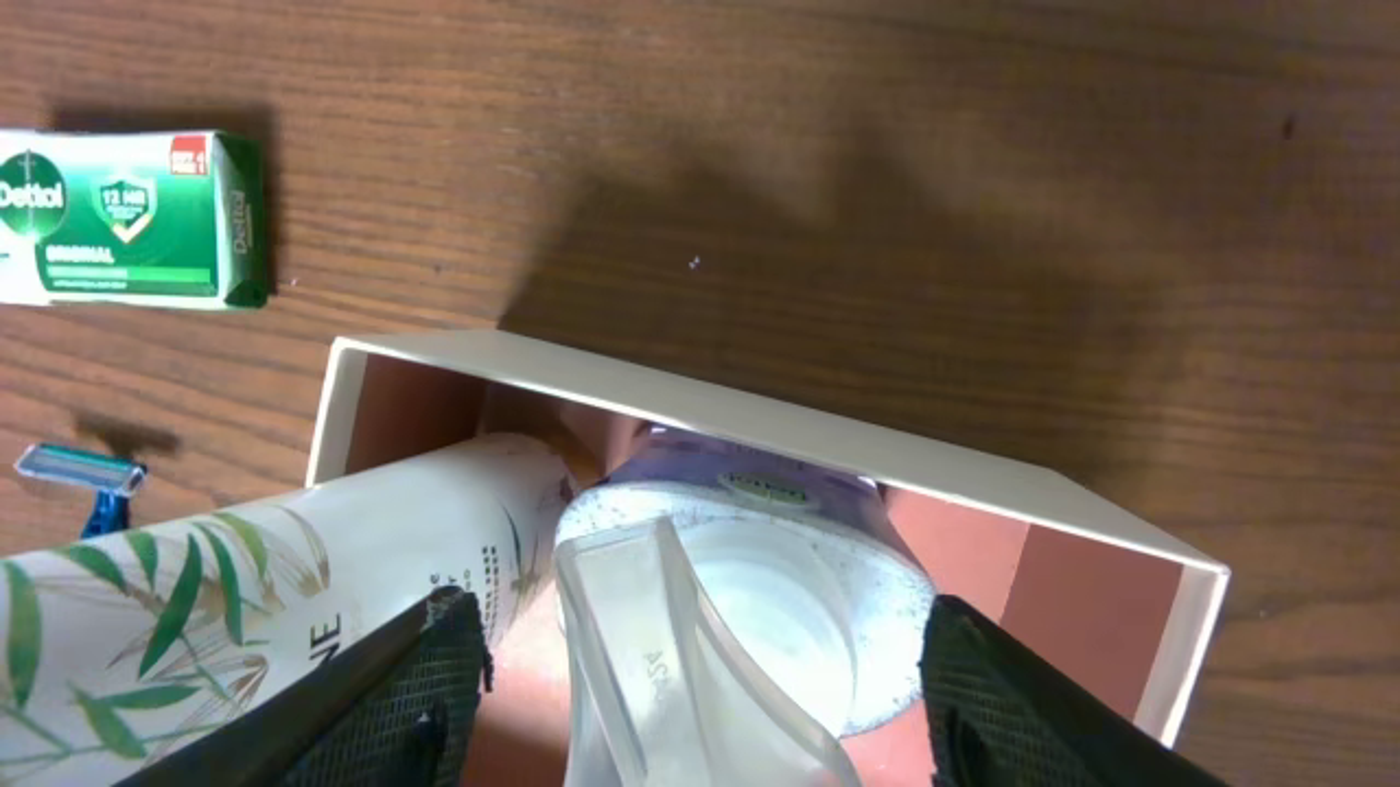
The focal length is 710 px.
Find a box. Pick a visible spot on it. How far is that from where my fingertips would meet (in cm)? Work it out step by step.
Where the fingertips would meet: pixel (692, 650), depth ≈ 9.5 cm
Box: pixel (134, 228), depth ≈ 22.3 cm
Ahead = object depth - fingertip depth = 22.3 - 9.5 = 12.8 cm
Right of the fingertips ≈ -17.7 cm
Down from the fingertips ≈ -8.6 cm
Total distance = √(ahead² + right² + down²) = √(12.8² + (-17.7)² + (-8.6)²) = 23.5 cm
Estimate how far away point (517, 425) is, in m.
0.24
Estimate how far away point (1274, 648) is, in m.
0.23
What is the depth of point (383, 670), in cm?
7.0
